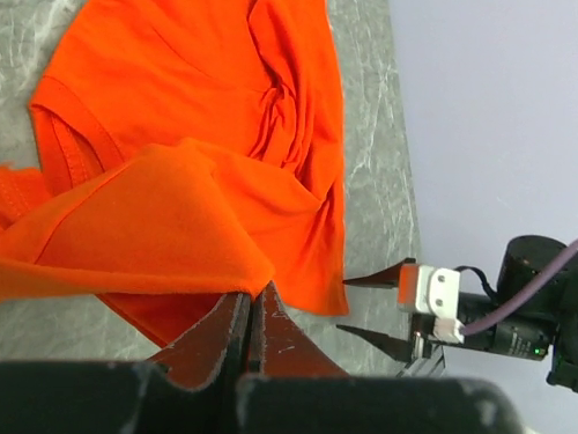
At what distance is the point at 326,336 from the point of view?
1.727 ft

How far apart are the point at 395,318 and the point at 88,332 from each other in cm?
51.7

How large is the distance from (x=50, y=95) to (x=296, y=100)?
0.252 meters

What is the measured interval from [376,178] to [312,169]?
232mm

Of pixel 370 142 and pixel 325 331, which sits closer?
pixel 325 331

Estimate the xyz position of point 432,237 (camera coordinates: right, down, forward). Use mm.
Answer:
(266, 39, 844)

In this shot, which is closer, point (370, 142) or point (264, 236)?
point (264, 236)

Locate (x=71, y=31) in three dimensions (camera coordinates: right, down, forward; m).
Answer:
(-0.141, -0.120, 0.290)

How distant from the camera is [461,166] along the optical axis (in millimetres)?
804

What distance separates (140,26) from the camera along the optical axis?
1.116 ft

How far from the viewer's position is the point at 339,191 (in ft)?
1.774

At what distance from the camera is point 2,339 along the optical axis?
244 millimetres

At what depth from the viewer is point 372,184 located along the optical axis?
679mm

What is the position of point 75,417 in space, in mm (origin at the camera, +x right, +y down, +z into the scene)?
(-15, 14, 31)

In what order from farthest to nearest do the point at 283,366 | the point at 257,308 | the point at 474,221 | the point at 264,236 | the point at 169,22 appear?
the point at 474,221, the point at 264,236, the point at 169,22, the point at 257,308, the point at 283,366

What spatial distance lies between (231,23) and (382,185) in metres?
0.366

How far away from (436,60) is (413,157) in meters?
0.172

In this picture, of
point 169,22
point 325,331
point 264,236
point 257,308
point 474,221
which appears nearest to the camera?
point 257,308

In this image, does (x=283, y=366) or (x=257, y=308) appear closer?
(x=283, y=366)

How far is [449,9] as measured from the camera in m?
0.791

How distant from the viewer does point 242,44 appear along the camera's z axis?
1.447 feet

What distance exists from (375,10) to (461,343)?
1.835 ft

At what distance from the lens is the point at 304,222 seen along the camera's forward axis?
19.56 inches
